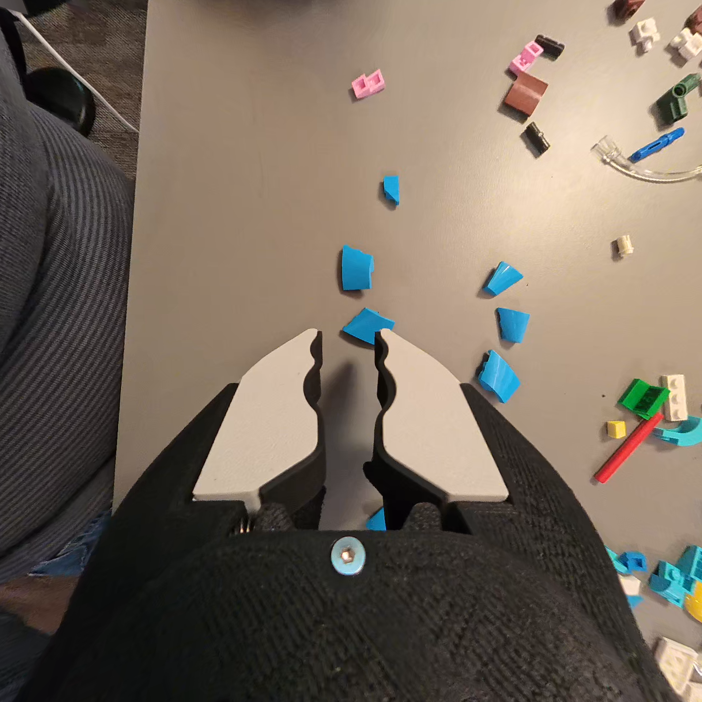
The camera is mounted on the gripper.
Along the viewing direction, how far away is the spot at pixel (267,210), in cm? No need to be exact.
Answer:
About 17 centimetres.
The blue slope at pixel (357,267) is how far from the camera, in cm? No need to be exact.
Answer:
About 16 centimetres.
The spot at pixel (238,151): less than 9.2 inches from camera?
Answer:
Yes.
